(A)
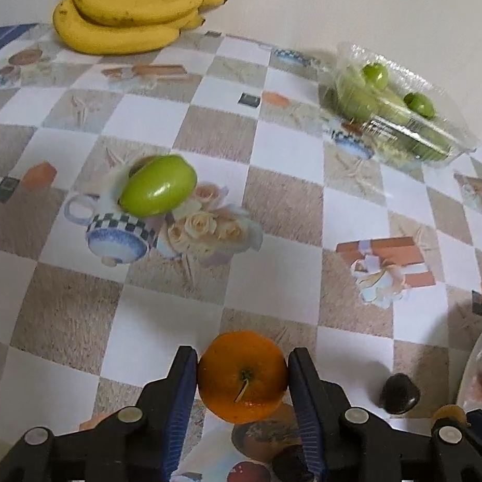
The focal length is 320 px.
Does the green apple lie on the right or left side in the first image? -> right
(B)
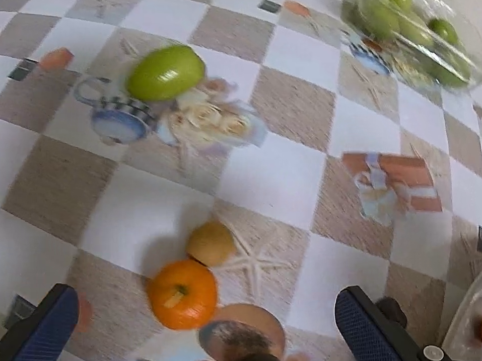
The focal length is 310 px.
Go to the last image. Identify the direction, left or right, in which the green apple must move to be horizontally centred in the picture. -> right
